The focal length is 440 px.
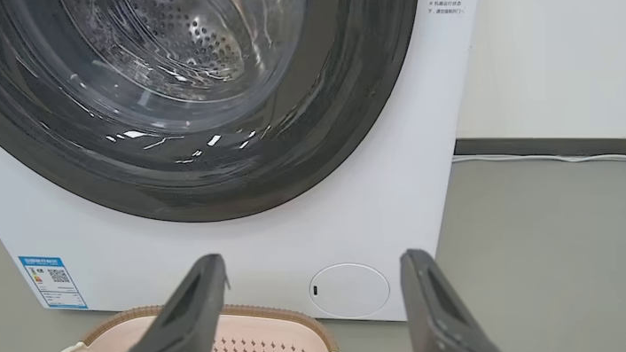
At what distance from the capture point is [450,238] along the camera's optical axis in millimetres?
779

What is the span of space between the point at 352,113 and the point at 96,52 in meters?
0.286

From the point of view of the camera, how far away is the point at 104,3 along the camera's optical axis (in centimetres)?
45.2

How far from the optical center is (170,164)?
1.605ft

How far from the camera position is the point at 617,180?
34.79 inches

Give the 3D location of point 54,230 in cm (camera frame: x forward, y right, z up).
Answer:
(57.8, -35.0, -7.4)

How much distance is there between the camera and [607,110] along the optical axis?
950 millimetres

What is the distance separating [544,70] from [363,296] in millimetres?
631

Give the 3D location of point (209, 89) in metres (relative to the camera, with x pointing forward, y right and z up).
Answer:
(0.483, -0.114, 0.095)

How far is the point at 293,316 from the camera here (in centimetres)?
48.6

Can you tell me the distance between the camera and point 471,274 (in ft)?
2.316

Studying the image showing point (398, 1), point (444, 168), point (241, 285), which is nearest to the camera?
point (398, 1)

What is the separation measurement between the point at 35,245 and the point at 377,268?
1.564 ft

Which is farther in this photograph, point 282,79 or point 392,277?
point 392,277

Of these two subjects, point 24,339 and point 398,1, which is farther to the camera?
point 24,339

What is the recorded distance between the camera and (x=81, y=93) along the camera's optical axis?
1.548ft

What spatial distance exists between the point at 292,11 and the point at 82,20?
227 millimetres

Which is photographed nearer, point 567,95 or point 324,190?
point 324,190

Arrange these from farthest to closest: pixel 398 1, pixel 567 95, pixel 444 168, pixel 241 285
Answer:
pixel 567 95
pixel 241 285
pixel 444 168
pixel 398 1

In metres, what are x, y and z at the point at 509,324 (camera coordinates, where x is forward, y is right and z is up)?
(0.623, 0.282, -0.215)

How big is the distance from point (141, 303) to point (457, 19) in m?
0.581

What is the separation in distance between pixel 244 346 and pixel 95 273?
0.870 feet

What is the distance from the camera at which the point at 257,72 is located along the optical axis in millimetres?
460
